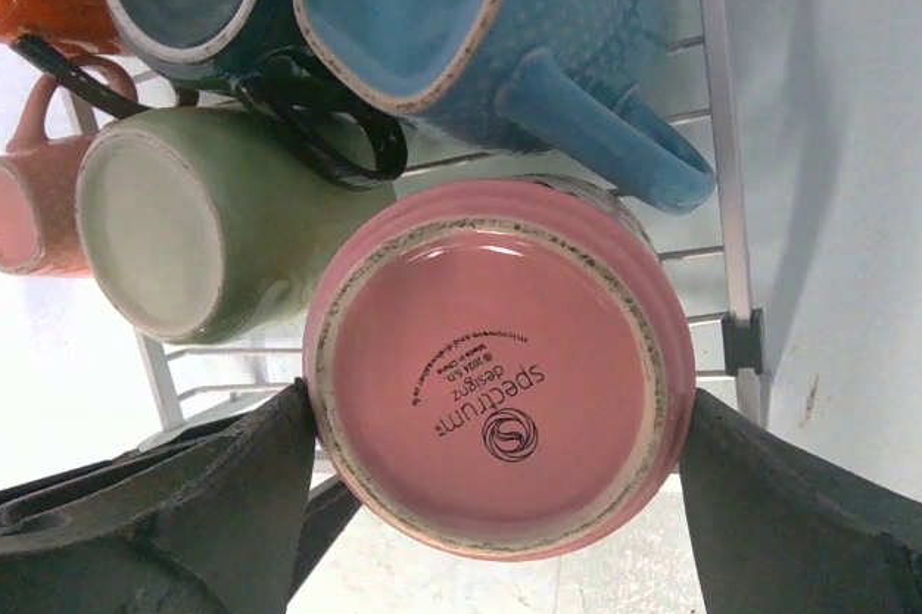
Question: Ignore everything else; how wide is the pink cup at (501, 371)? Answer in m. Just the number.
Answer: 0.080

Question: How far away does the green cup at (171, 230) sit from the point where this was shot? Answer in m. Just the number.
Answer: 0.207

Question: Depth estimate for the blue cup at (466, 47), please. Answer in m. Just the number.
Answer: 0.135

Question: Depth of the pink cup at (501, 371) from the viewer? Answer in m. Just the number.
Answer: 0.129

